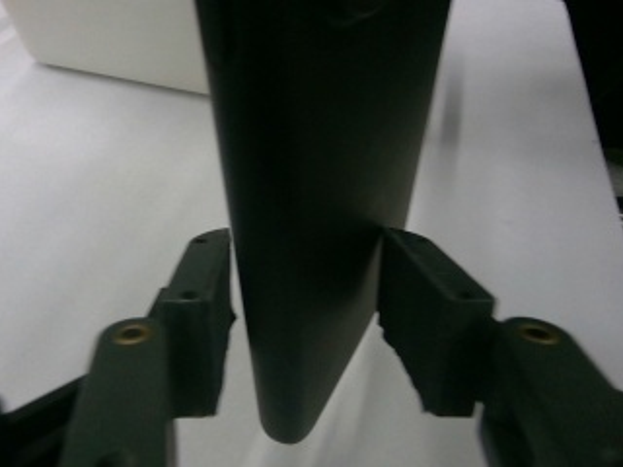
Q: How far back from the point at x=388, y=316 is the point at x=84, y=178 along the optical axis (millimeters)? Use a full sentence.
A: The camera's distance to the point at x=84, y=178 is greater than its distance to the point at x=388, y=316 by 123 mm.
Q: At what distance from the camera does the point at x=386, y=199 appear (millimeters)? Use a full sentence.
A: The point at x=386, y=199 appears at a camera distance of 99 mm.
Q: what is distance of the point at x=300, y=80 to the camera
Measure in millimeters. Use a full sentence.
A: Measured from the camera, the point at x=300, y=80 is 54 mm away.
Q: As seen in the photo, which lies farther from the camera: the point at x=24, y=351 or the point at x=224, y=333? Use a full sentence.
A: Seen from the camera, of the point at x=24, y=351 and the point at x=224, y=333 the further one is the point at x=24, y=351.
